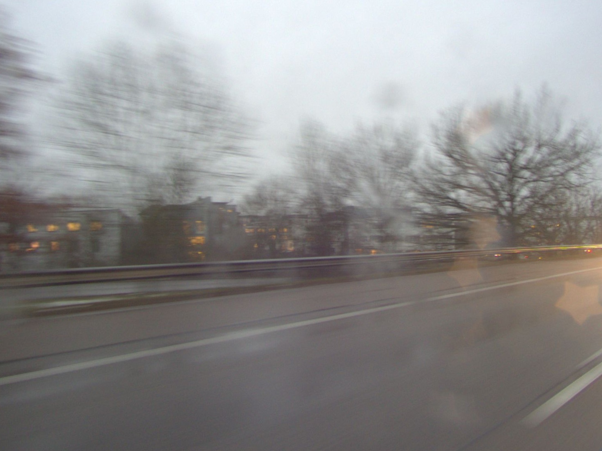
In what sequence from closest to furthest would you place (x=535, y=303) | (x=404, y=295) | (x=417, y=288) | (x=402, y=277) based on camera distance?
(x=535, y=303), (x=404, y=295), (x=417, y=288), (x=402, y=277)

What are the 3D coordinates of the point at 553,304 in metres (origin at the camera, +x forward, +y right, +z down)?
(8.23, 5.12, 1.55)

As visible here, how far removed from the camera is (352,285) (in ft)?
36.5

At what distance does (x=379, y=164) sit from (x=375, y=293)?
2046 centimetres

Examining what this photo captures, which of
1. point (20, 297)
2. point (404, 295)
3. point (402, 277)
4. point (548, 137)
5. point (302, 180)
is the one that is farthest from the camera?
point (548, 137)

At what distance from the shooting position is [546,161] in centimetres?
2687

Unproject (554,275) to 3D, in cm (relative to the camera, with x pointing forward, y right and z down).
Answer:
(1415, 883, 167)

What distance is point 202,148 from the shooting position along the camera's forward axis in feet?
55.7

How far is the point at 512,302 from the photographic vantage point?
846 cm

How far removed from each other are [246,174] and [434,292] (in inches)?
363

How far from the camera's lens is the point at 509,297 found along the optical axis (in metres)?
9.28

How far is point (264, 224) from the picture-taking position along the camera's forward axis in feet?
138

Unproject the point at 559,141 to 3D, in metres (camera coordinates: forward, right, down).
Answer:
(23.75, 15.07, -4.68)

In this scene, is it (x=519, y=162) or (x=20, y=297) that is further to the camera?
(x=519, y=162)

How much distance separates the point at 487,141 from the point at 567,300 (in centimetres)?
2198

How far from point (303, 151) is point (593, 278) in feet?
47.2

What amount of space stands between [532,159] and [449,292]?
2043 cm

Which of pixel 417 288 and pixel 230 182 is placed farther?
pixel 230 182

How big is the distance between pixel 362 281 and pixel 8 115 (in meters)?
12.3

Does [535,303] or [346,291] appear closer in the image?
[535,303]

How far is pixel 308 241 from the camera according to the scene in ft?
68.9

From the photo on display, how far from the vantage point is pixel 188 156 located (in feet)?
46.1

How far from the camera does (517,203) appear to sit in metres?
28.9
